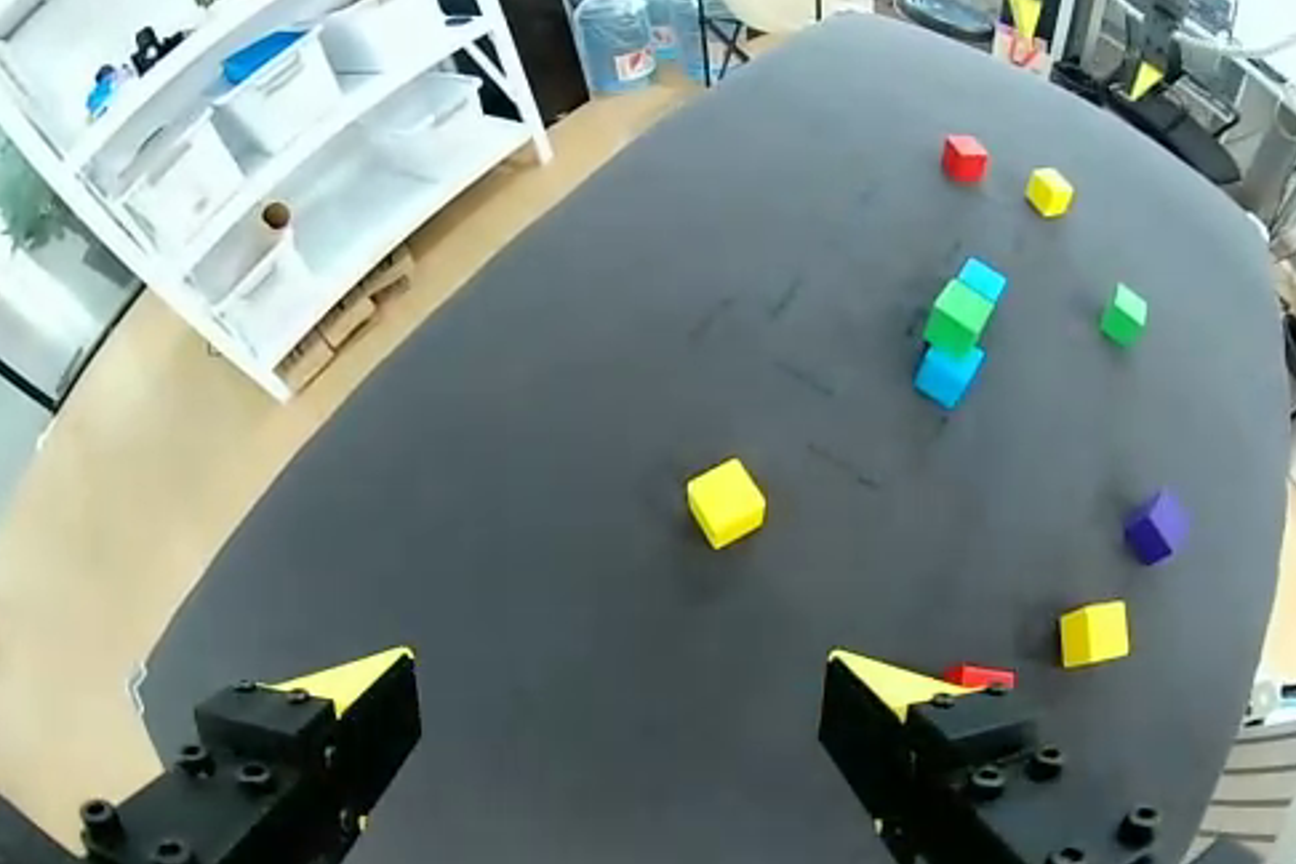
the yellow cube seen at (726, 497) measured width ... 35 mm
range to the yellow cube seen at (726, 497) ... 277 mm
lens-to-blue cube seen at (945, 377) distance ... 286 mm
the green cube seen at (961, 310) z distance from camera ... 264 mm
